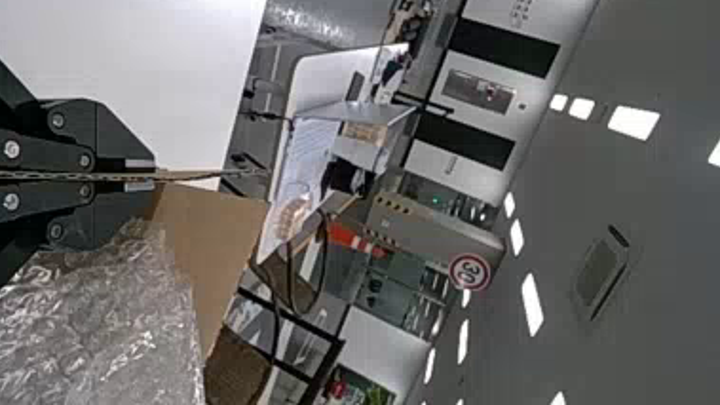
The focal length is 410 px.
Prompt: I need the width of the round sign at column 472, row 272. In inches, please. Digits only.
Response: 18.1

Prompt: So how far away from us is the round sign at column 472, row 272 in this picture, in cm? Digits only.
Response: 474.5

